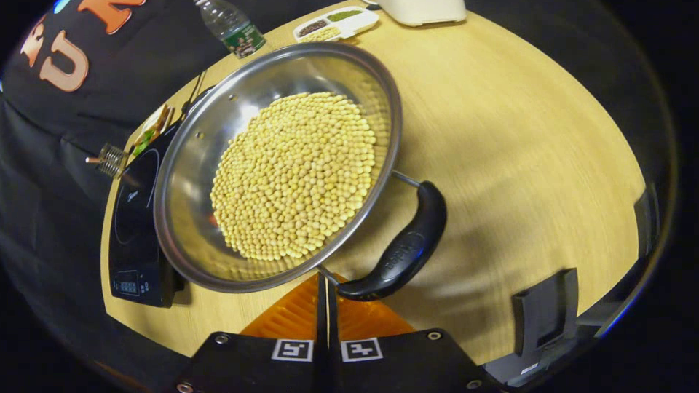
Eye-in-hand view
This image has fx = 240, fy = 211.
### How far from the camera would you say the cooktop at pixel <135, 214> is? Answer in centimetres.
24.1 centimetres

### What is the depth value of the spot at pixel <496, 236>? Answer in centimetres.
14.2 centimetres

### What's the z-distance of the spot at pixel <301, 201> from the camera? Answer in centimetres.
18.9 centimetres

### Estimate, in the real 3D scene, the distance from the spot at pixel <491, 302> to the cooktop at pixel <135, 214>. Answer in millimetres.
441 millimetres

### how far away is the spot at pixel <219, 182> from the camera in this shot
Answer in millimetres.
230 millimetres

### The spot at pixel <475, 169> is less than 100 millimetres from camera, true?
no

